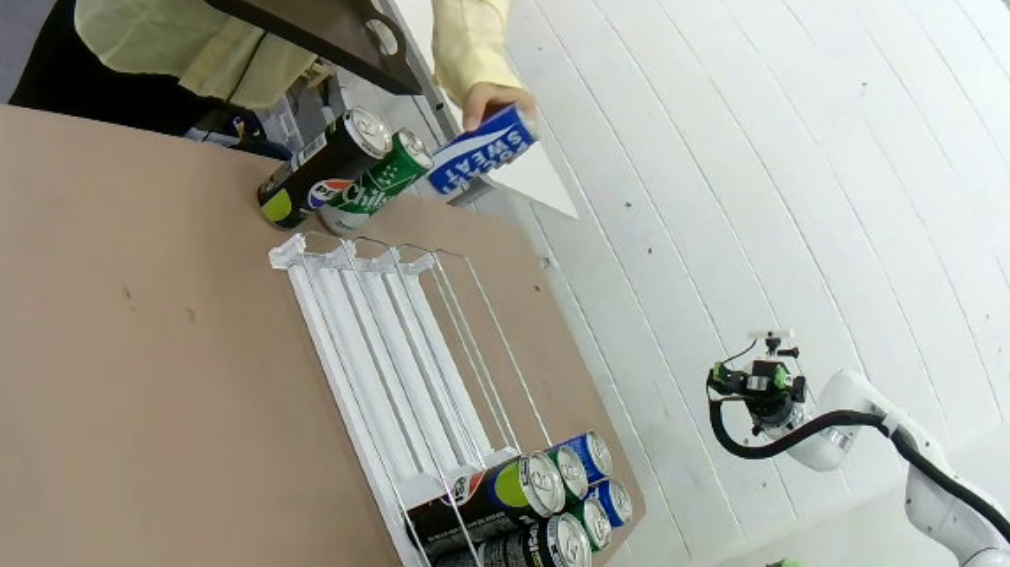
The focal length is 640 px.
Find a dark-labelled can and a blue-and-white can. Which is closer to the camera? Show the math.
Dark-labelled can: at (505, 498), depth ~ 49.7 cm
Blue-and-white can: at (477, 151), depth ~ 67.7 cm
Depths: 49.7 < 67.7
Closer: dark-labelled can
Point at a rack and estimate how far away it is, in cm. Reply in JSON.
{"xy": [391, 331], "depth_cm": 66.9}
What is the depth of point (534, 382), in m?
0.938
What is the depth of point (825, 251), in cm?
171.0
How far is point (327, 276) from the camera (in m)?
0.616
